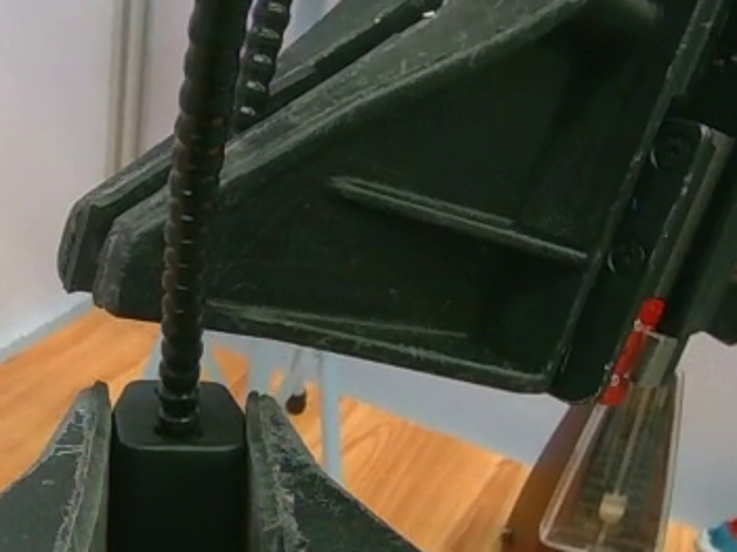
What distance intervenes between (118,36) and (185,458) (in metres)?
0.874

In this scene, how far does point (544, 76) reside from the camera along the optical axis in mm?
151

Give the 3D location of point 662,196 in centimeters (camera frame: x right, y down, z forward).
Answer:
(4.5, -1.2, 15.6)

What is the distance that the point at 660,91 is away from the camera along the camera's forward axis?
0.152 meters

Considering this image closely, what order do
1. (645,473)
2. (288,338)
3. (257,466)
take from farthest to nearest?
(645,473), (288,338), (257,466)

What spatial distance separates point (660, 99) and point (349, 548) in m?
0.096

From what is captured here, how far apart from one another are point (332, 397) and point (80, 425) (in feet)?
1.766

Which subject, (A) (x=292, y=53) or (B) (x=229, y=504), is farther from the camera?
(A) (x=292, y=53)

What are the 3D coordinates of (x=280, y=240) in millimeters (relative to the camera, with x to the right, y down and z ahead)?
(-13, -5, 132)

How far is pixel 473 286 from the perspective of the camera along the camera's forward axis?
0.157 metres

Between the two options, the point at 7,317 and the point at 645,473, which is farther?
the point at 7,317

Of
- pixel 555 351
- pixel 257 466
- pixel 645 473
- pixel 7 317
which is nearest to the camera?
pixel 257 466

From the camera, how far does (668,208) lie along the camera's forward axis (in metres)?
0.155

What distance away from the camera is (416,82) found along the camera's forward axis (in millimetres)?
135

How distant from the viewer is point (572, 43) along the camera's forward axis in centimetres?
15.0

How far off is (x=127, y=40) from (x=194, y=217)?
2.868 ft

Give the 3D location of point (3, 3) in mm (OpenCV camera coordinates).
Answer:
(-314, -237, 746)

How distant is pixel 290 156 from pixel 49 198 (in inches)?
32.20

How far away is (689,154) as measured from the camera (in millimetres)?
154

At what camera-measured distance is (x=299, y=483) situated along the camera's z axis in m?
0.103

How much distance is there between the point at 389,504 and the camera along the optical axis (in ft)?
2.465

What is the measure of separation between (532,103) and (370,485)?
0.651 meters
